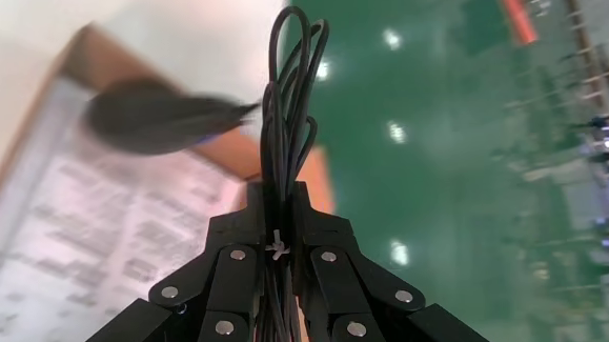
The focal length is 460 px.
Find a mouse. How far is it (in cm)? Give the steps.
Pixel: (155, 117)
Edge pixels: (160, 154), (176, 88)
Size in the image = √((176 − 160)² + (154 − 88)²) = 68 px
Actual size ≈ 4.4 cm
Depth = focal length × actual size / size in the image = 460 × 4.4 / 68 = 29.8 cm
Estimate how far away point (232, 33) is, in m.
0.424
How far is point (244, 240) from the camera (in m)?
0.120
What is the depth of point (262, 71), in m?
0.436
